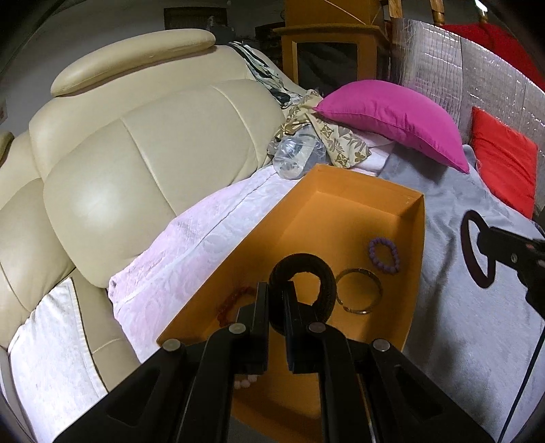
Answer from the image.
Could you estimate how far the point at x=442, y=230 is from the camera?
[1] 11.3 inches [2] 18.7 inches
1
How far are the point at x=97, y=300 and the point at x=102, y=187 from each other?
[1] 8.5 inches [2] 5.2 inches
1
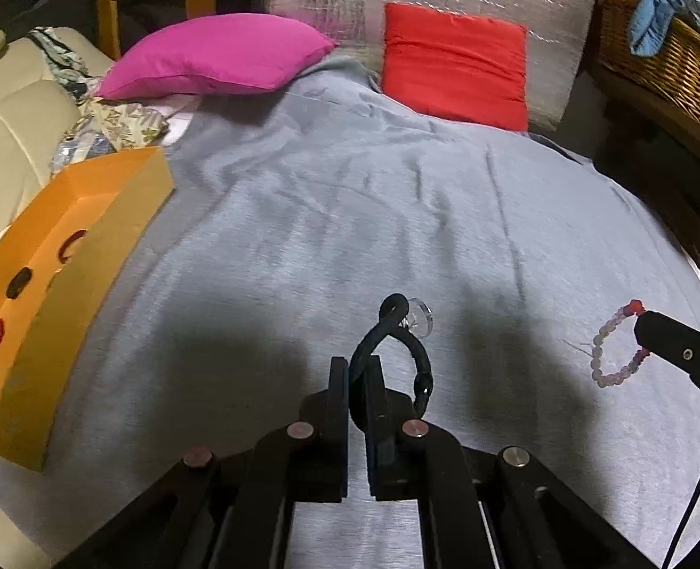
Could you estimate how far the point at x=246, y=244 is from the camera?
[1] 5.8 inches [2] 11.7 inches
2
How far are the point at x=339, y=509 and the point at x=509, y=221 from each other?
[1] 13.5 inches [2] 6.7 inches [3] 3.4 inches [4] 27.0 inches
1
